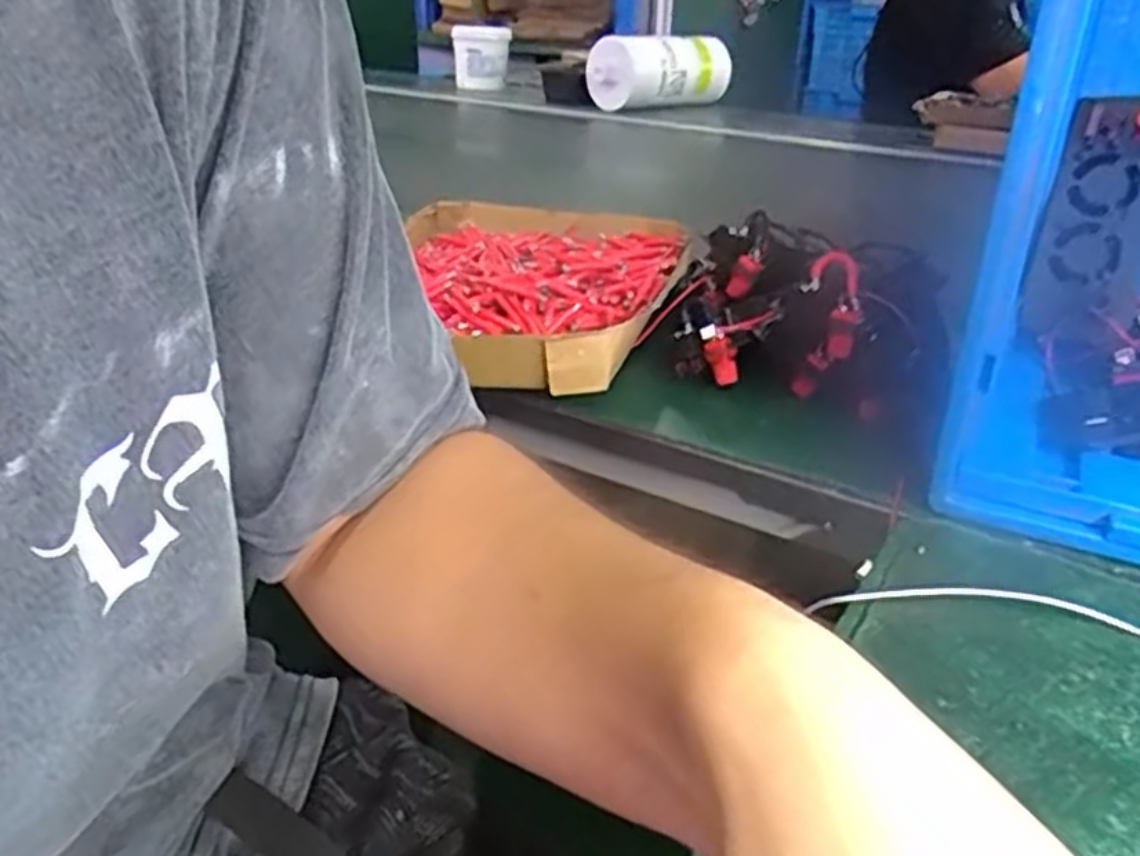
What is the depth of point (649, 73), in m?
1.708
